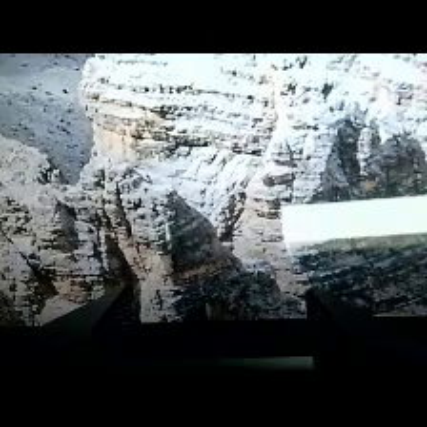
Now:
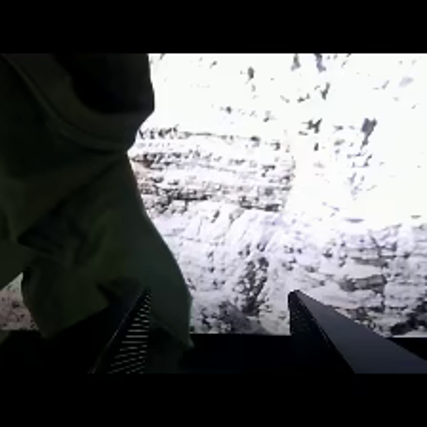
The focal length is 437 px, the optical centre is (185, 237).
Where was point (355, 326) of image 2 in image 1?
on the gripper
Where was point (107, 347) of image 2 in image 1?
on the gripper
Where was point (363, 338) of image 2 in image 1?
on the gripper
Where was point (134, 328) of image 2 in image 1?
on the gripper
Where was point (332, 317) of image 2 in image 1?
on the gripper
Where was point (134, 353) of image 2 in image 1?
on the gripper
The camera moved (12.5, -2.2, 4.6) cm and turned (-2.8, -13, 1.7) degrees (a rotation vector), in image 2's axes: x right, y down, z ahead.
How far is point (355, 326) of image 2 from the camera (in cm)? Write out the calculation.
Match in image 1: it moves with the camera, so can't triangulate
Estimated depth ≈ 12.4 cm
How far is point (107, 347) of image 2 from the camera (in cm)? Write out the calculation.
Match in image 1: it moves with the camera, so can't triangulate
Estimated depth ≈ 11.9 cm
